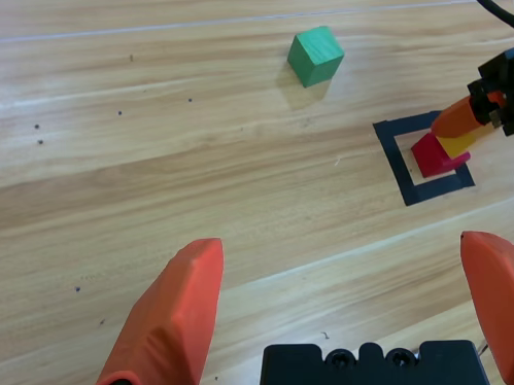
[request] Looking at this photo, what's the depth of the green cube in mm? No need to be exact. Number only.
[reply] 416
[request] Edge to edge, how wide is the green cube in mm? No need to be exact. Number only.
[reply] 53
